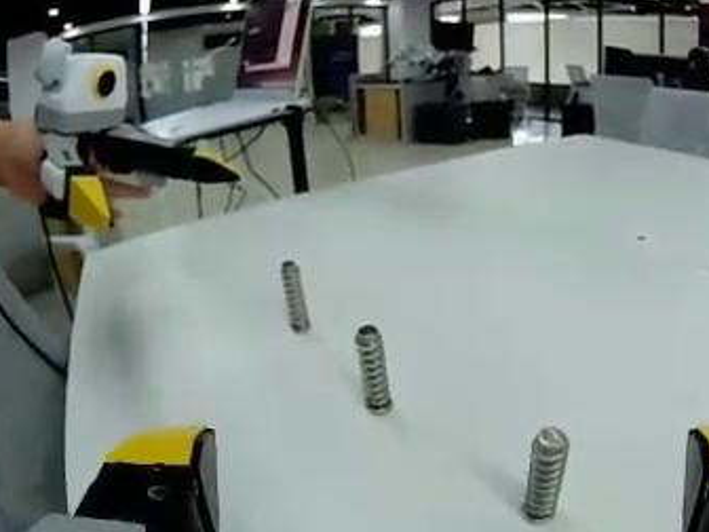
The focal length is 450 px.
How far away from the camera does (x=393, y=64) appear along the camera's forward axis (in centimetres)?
544.0

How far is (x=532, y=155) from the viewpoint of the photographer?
900 millimetres

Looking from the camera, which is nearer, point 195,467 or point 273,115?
point 195,467

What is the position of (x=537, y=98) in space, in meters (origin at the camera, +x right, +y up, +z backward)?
(2.429, 2.299, -5.419)

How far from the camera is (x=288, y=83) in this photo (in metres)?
0.745

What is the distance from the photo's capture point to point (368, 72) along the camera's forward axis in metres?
5.681

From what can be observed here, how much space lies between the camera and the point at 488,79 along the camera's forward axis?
17.383ft

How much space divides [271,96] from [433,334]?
0.637 m

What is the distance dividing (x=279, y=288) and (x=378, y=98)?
5346mm

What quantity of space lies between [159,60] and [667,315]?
6.205 meters

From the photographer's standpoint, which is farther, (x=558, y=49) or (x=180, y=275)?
(x=558, y=49)

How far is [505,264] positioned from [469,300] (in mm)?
81

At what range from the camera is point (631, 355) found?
10.59 inches

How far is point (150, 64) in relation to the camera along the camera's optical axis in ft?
16.289

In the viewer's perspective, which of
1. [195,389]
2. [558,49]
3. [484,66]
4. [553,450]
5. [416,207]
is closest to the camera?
[553,450]

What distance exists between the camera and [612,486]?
180 mm

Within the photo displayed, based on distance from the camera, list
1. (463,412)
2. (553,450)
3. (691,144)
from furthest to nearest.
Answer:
(691,144), (463,412), (553,450)

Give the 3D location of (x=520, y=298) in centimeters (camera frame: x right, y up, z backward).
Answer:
(14.2, -2.9, -36.7)

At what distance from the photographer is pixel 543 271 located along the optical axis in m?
0.408

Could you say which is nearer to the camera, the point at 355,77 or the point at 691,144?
the point at 691,144

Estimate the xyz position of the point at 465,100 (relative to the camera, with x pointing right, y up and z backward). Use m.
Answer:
(1.370, 2.125, -5.317)

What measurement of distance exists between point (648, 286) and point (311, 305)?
313 millimetres

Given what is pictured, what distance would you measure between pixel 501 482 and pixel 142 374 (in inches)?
10.86
